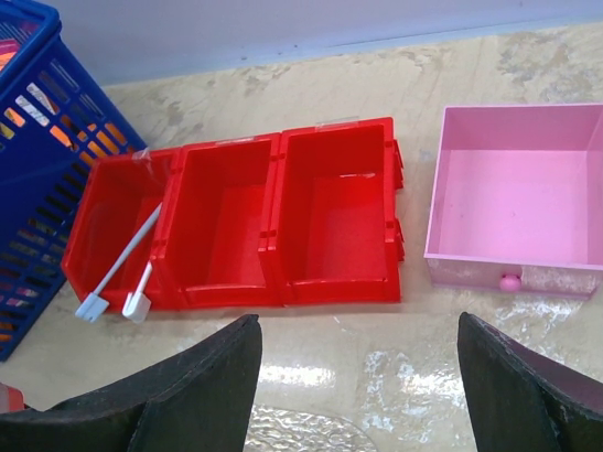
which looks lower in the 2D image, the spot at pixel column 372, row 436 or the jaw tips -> the spot at pixel column 372, row 436
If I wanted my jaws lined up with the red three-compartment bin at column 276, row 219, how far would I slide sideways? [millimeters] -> left 81 millimeters
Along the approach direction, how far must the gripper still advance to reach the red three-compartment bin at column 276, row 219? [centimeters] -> 22 centimeters
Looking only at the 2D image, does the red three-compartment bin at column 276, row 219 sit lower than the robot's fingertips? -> no
